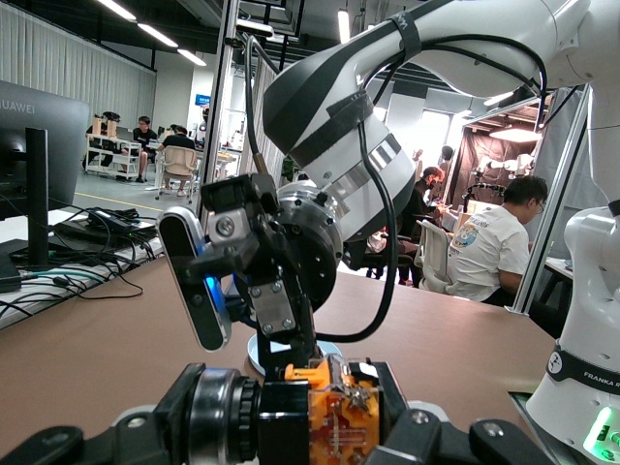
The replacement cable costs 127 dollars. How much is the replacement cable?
127 dollars
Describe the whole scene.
A robot arm with black cables and a mounted camera reaches over a brown tabletop, with black and orange gripper hardware in the foreground. A dark Huawei monitor and a tangle of cables are on the left, and a white robot base with a green light is on the right. Behind the table, several people are sitting in a large room with ceiling lights and curtains.
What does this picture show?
A white and dark grey robot arm with a camera and cables attached reaches over a brown table in a busy lab, with people sitting in the background.
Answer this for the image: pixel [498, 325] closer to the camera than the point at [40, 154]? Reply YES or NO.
NO
